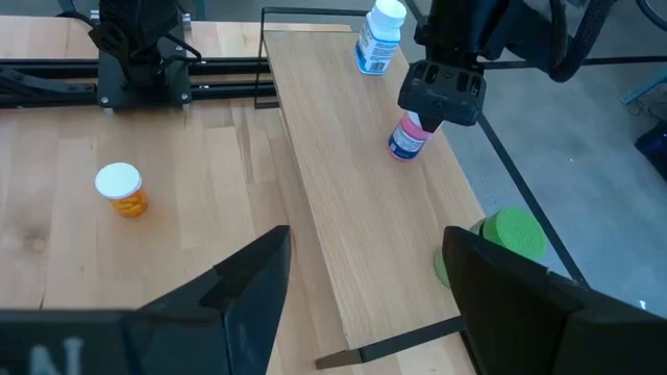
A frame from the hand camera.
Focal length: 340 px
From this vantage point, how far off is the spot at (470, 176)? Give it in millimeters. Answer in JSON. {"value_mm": 1562}
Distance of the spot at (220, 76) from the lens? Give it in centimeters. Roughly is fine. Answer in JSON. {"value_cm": 57}
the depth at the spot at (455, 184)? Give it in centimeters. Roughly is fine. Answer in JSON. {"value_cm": 38}
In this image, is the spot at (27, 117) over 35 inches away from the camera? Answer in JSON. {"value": false}
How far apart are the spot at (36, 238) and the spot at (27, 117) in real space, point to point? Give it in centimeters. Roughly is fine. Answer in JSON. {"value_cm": 19}
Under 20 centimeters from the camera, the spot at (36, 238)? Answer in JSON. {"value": false}
